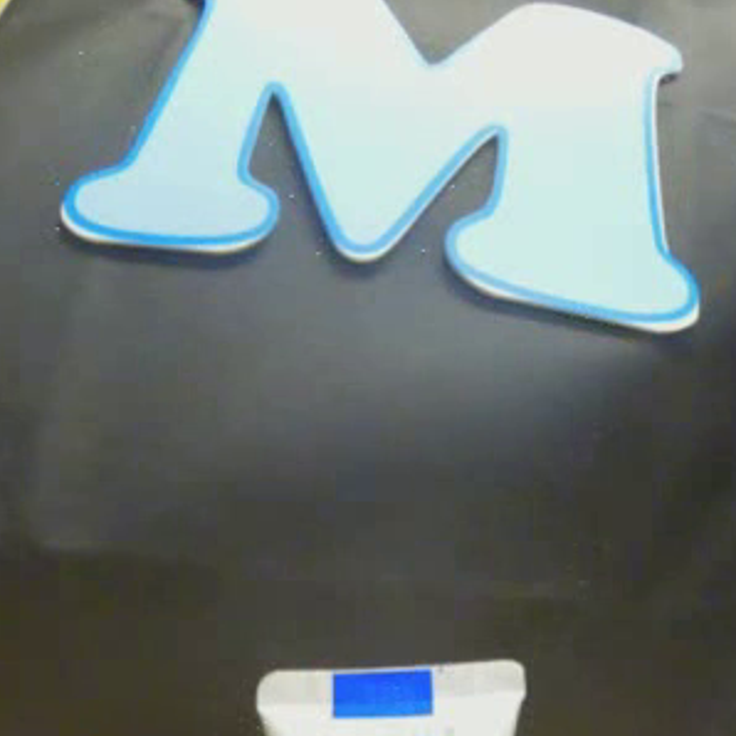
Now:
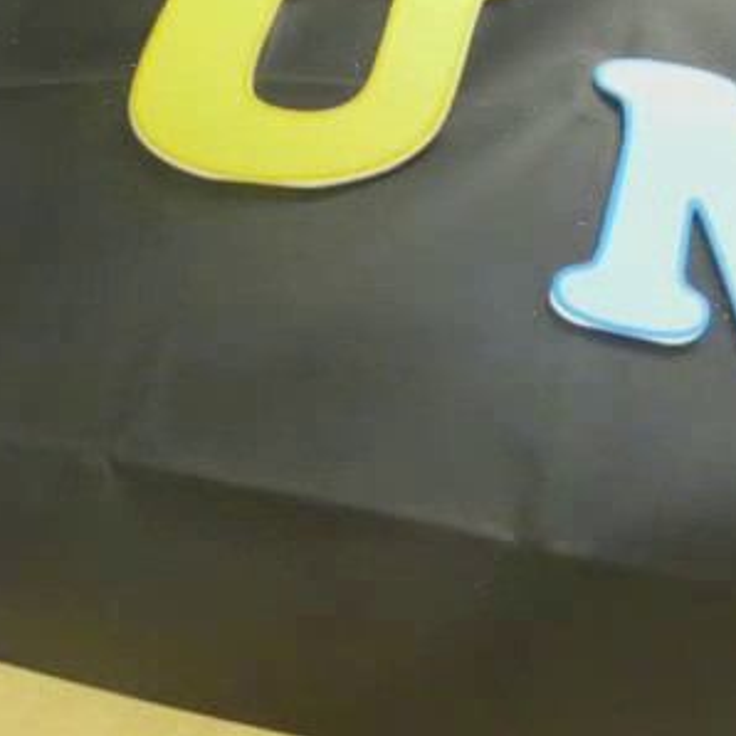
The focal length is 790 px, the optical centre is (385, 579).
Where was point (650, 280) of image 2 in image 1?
[199, 177]
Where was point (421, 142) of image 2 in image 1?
out of view
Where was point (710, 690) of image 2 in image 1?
hidden
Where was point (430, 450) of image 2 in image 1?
out of view
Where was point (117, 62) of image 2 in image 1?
out of view
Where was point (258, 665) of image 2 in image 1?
out of view
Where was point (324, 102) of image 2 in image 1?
out of view
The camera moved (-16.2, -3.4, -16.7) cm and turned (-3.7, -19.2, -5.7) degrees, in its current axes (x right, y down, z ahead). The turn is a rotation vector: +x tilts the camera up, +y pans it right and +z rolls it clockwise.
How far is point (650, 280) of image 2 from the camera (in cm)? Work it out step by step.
Same point in image 1: (199, 177)
Lens distortion: too large to triangulate
Estimated depth ≈ 59.3 cm
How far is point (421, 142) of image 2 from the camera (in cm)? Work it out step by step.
Same point in image 1: out of view, so can't triangulate
Estimated depth ≈ 59.2 cm
